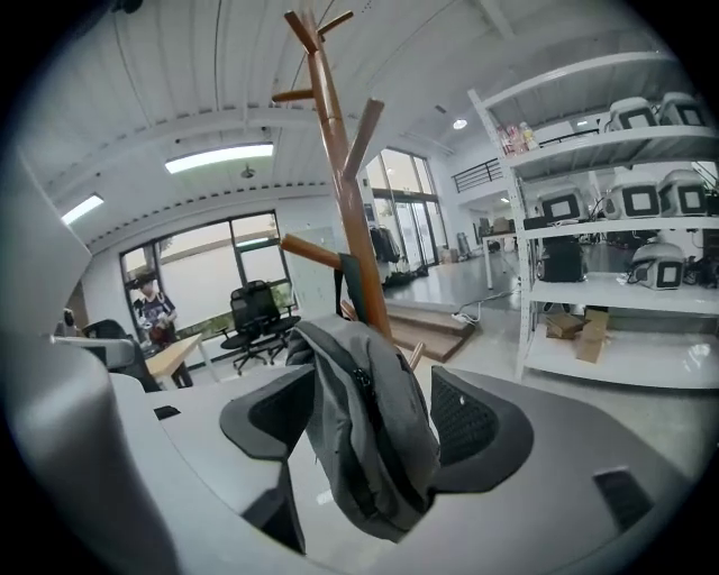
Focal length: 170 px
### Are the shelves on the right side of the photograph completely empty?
No, the shelves hold several objects.

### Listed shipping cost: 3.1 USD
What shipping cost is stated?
The stated shipping cost is 3.1 USD.

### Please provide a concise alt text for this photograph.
A grey backpack hangs from a wooden coat stand in a bright indoor workspace, seen through a wide-angle lens.

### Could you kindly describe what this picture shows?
The picture shows a fisheye view of a bright white room in which a gripper is positioned around a grey bag hanging from a wooden stand, with shelves of equipment to the right and office chairs and a person near the windows to the left.

### distance from camera to the point at x=217, y=211? In feet, please.
I'd say 8.0 feet.

